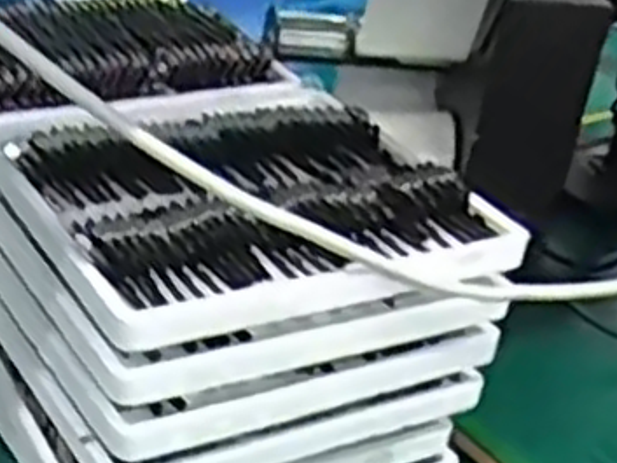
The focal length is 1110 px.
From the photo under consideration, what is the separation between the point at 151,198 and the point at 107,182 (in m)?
0.024

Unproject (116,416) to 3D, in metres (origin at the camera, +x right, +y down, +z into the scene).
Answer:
(-0.086, 0.083, 0.489)

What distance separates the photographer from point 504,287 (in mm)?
570

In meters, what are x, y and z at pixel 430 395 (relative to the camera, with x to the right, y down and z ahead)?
(0.065, 0.088, 0.599)

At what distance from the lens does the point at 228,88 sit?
0.700m

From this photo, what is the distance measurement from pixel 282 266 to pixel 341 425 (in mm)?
95

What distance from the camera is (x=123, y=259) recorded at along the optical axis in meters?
0.493

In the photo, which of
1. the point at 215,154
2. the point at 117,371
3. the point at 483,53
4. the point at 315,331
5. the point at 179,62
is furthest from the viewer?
the point at 483,53

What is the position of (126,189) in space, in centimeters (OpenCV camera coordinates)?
(-9.4, -2.2, 56.9)

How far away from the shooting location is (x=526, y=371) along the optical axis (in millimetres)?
709

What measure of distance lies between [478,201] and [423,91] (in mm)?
343

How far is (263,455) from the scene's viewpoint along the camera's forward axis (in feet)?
1.750

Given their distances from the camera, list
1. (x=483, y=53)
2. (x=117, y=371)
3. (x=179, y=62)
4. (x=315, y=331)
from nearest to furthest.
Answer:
(x=117, y=371) < (x=315, y=331) < (x=179, y=62) < (x=483, y=53)

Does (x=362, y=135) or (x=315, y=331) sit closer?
(x=315, y=331)

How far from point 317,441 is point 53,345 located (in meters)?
0.141

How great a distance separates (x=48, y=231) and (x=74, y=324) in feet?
0.162

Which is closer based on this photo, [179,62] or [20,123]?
[20,123]

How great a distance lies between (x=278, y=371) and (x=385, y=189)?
0.369ft

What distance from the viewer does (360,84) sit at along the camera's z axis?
94.4 cm

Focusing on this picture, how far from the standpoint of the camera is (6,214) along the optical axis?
585 millimetres

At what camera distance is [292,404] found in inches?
21.18

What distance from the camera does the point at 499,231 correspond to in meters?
0.584
